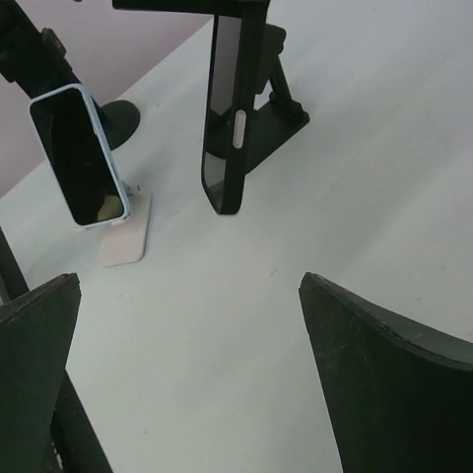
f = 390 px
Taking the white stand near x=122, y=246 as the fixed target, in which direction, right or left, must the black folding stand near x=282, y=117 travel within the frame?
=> left
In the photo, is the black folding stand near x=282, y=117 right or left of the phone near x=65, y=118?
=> right
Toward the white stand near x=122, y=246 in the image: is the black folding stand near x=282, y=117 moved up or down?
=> down
